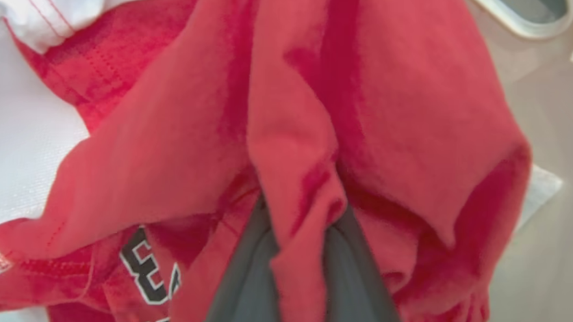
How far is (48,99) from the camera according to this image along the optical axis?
0.143 meters

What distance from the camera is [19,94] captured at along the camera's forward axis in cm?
13.4

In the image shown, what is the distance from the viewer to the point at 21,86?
134 mm

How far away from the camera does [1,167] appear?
0.135m

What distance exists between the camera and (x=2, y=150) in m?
0.134
